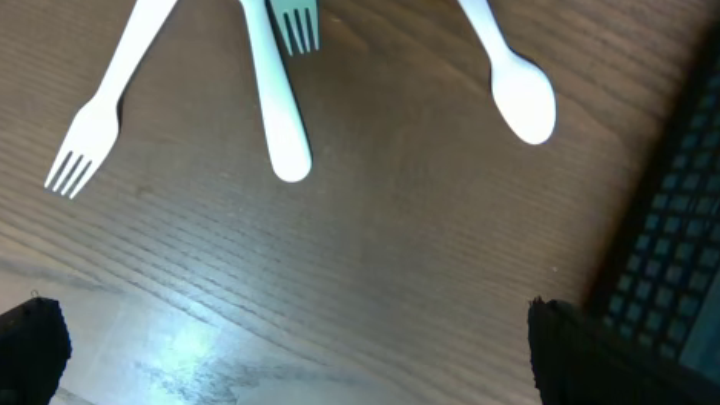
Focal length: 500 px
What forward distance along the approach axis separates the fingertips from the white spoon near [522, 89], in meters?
0.20 m
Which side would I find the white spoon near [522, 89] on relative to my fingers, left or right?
right
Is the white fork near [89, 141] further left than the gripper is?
yes
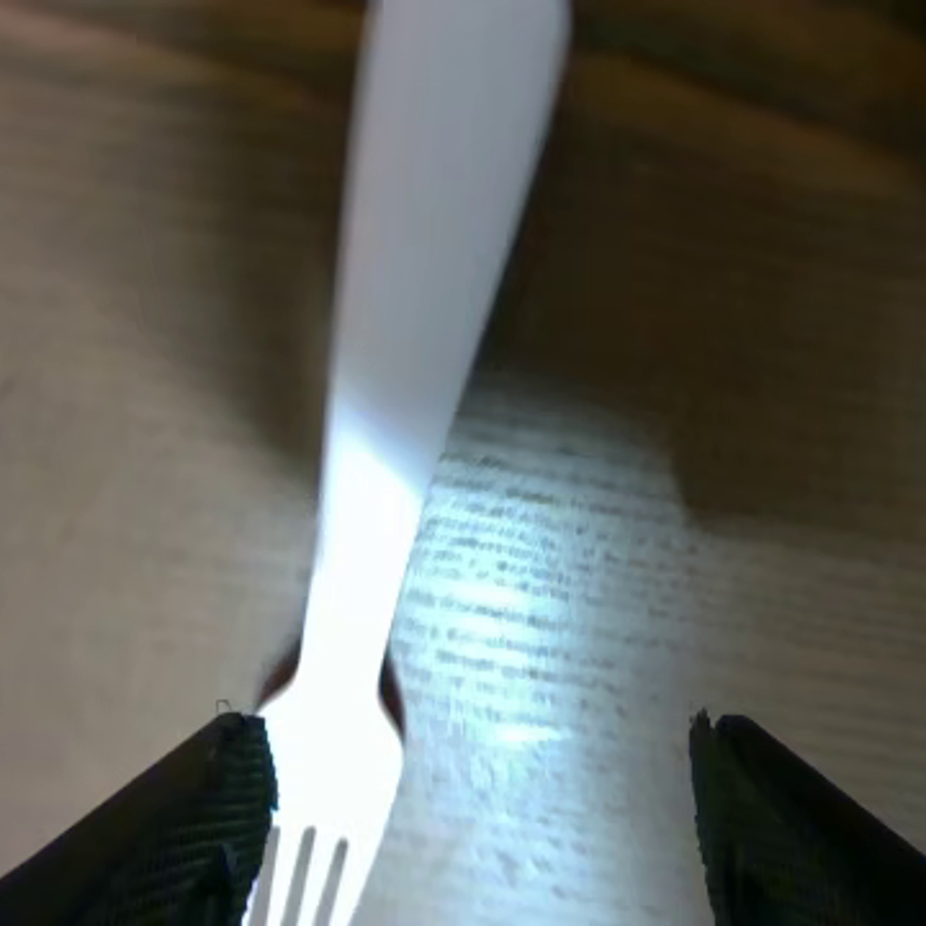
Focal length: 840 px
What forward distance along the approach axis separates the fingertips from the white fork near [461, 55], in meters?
0.04 m
